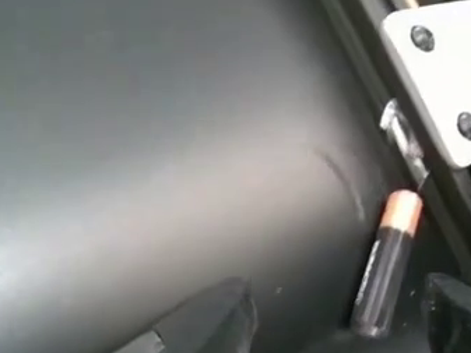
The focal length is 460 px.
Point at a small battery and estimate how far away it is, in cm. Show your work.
Location: (389, 256)
Endpoints: (366, 337), (407, 191)
Span in the image = √((407 − 366)² + (337 − 191)²) = 152 px
Actual span ≈ 4.3 cm
Depth = focal length × actual span / span in the image = 460 × 4.3 / 152 = 13.0 cm
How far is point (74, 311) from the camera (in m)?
0.096
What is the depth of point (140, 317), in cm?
10.2
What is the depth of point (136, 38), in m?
0.119
